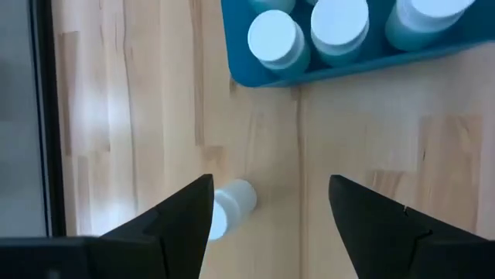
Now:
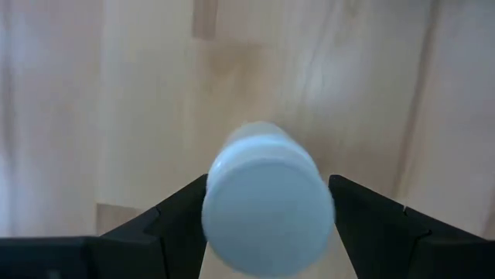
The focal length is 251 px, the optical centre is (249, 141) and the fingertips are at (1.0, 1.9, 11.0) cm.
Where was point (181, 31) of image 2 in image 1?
[191, 143]
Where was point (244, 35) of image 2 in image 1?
[215, 142]
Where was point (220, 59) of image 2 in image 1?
[207, 154]
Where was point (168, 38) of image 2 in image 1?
[186, 147]
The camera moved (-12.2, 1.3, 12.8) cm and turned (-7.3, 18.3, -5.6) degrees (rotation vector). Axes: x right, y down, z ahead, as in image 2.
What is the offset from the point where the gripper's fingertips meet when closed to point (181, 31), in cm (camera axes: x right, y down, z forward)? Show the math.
Match in image 1: (191, 143)
Lens distortion: small
Without the rotation = (191, 143) rotated by (7.3, -18.3, 5.6) degrees = (97, 98)
Parallax in x = 97 - 181 = -84 px
Pixels from centre = 97 - 249 = -152 px
Depth = (focal length × move right - pixels from centre × move ahead) / parallax = (251 × (-12.2) - (-152) × 12.8) / (-84) = (-3062.2 - (-1945.6)) / (-84) = -1116.6 / (-84) = 13.3 cm
Right of the camera = (x - centre x) × depth / focal length = (181 - 249) × 13.3 / 251 = -3.6 cm
Down from the camera = (y - centre y) × depth / focal length = (31 - 141) × 13.3 / 251 = -5.8 cm
Offset = (right, down, depth) - fingertips = (-3.6, -5.8, 13.3) - (1.0, 1.9, 11.0) = (-4.6, -7.7, 2.3) cm
Is that point where the fingertips would close? no
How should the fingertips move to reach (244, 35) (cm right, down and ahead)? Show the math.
Match in image 1: (215, 142)
Lens distortion: small
Without the rotation = (215, 142) rotated by (7.3, -18.3, 5.6) degrees = (128, 100)
Parallax in x = 128 - 244 = -116 px
Pixels from centre = 128 - 249 = -121 px
Depth = (focal length × move right - pixels from centre × move ahead) / parallax = (251 × (-12.2) - (-121) × 12.8) / (-116) = (-3062.2 - (-1548.8)) / (-116) = -1513.4 / (-116) = 13.0 cm
Right of the camera = (x - centre x) × depth / focal length = (244 - 249) × 13.0 / 251 = -0.3 cm
Down from the camera = (y - centre y) × depth / focal length = (35 - 141) × 13.0 / 251 = -5.5 cm
Offset = (right, down, depth) - fingertips = (-0.3, -5.5, 13.0) - (1.0, 1.9, 11.0) = (-1.3, -7.4, 2.0) cm
Is that point where the fingertips would close? no
